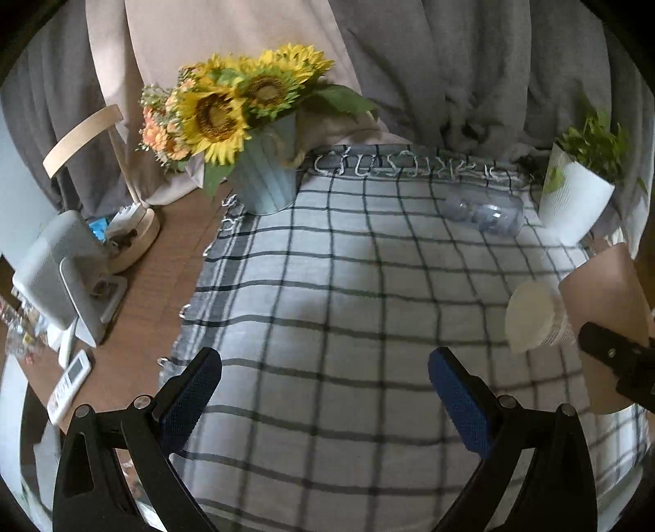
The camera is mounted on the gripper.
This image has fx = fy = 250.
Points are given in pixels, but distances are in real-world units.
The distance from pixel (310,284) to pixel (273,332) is 7 cm.
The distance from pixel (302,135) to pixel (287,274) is 28 cm.
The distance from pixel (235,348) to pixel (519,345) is 31 cm.
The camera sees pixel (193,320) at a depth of 28 cm.
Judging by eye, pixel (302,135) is 41 cm from the camera.
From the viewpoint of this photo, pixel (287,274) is 31 cm away.
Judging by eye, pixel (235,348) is 26 cm from the camera.
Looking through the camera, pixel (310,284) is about 30 cm away.
